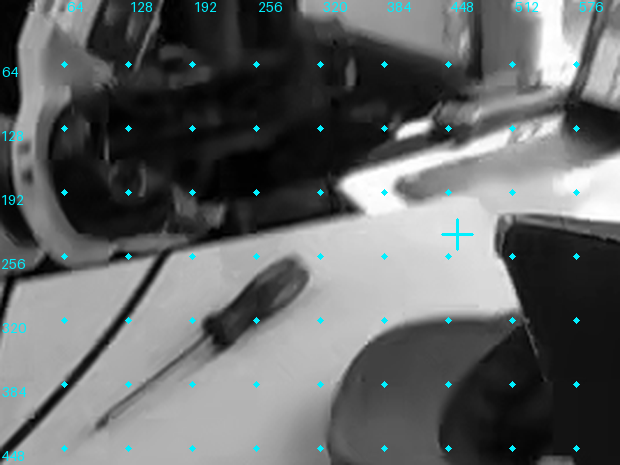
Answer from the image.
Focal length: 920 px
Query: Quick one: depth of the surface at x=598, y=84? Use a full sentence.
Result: From the viewpoint of this photo, the surface at x=598, y=84 is 137.2 cm away.
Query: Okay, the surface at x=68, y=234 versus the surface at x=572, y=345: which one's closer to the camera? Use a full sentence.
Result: Between the surface at x=572, y=345 and the surface at x=68, y=234, the nearer to the camera turns out to be the surface at x=572, y=345.
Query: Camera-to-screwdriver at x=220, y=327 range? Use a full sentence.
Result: Seen from the camera, the screwdriver at x=220, y=327 lies at a depth of 57.0 cm.
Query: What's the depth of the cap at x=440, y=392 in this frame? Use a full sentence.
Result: The distance between the camera and the cap at x=440, y=392 comes out to 46.2 cm.
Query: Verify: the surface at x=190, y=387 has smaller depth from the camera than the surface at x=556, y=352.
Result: no
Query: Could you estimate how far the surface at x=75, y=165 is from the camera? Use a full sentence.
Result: The distance between the lens and the surface at x=75, y=165 is 30.2 cm.
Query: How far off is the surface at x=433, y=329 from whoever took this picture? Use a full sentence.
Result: The surface at x=433, y=329 lies at roughly 48.2 cm from the camera.
